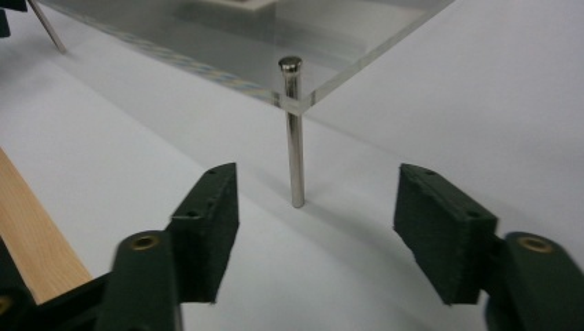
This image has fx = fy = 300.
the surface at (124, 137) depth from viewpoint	19.3 cm
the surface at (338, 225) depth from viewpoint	13.0 cm
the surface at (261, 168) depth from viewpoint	15.5 cm
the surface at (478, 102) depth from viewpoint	15.2 cm
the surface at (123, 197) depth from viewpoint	16.4 cm
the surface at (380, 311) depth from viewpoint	10.9 cm
